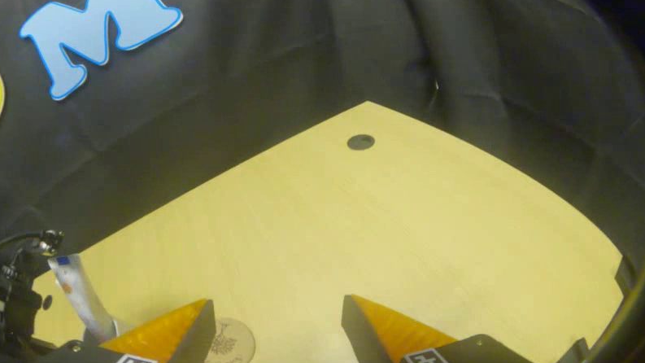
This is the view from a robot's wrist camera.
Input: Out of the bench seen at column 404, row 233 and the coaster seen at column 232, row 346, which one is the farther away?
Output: Between the bench seen at column 404, row 233 and the coaster seen at column 232, row 346, the object deeper in the scene is the bench.
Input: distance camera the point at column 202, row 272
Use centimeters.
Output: From where the picture was taken, the point at column 202, row 272 is about 34.2 cm away.
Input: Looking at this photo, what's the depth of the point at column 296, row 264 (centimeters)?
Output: From the viewpoint of this photo, the point at column 296, row 264 is 32.8 cm away.
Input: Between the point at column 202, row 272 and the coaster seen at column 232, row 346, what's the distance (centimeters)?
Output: The segment joining the point at column 202, row 272 and the coaster seen at column 232, row 346 has a length of 15.2 cm.
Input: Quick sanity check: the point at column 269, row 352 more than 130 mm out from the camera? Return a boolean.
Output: true
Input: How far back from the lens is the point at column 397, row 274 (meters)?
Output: Relative to the camera, the point at column 397, row 274 sits at a depth of 0.283 m.
